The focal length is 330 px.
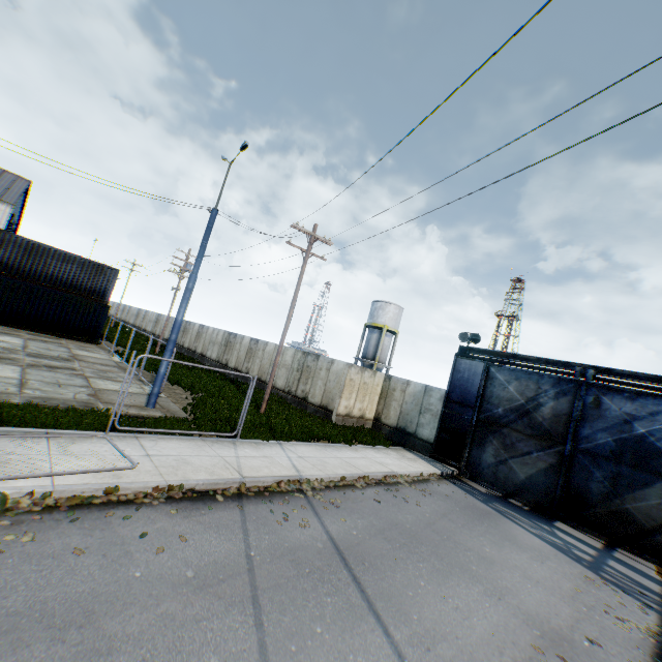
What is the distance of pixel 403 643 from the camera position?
15.2 ft

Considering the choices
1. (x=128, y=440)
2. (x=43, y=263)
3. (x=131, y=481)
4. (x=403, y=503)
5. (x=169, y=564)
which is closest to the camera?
(x=169, y=564)

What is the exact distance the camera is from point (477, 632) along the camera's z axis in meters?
5.29

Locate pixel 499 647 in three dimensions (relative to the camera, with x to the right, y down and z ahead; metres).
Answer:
(2.59, 4.87, 5.10)

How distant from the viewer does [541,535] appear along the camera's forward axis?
10734 mm

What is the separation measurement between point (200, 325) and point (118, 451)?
28401 mm

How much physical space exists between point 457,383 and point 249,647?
15.3 metres

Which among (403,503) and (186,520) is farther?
(403,503)

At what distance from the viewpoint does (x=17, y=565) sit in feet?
13.6

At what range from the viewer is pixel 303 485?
923 centimetres

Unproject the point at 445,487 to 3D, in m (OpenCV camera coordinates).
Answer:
(4.54, 6.22, 13.14)

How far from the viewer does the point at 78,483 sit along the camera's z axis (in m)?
5.93

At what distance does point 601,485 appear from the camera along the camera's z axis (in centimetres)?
1241

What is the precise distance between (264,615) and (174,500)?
320cm

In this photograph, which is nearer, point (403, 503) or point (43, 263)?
point (403, 503)

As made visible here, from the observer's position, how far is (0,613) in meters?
3.50

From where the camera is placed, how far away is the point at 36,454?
6520 millimetres

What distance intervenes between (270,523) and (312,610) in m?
2.25

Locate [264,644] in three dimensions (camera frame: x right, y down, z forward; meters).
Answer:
(-0.81, 3.80, 4.00)

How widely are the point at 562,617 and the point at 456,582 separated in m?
2.06

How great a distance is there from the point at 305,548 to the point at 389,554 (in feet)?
6.19

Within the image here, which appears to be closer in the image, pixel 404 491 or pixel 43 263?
pixel 404 491

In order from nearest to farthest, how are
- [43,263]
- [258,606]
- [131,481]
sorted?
[258,606]
[131,481]
[43,263]
